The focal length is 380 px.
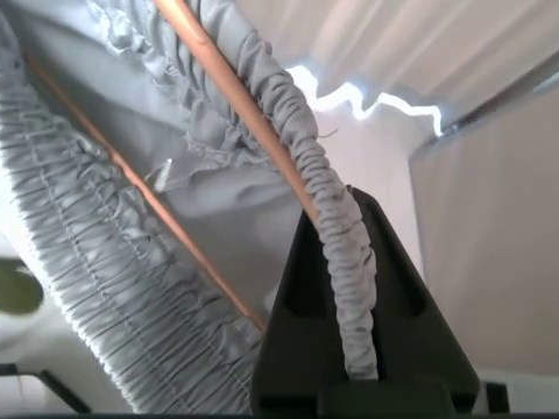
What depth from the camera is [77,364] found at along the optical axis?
96.5 cm

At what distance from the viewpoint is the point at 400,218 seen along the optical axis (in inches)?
55.03

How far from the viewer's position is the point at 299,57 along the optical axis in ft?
3.999

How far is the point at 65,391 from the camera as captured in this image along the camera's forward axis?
0.947 m

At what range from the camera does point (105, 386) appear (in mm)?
958

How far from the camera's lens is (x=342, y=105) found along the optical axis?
4.775ft

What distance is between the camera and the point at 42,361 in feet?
3.140

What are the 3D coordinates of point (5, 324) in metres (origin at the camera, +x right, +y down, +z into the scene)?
(-0.669, 0.281, 0.959)

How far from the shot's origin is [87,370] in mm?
965

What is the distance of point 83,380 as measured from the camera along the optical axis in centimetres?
96.0
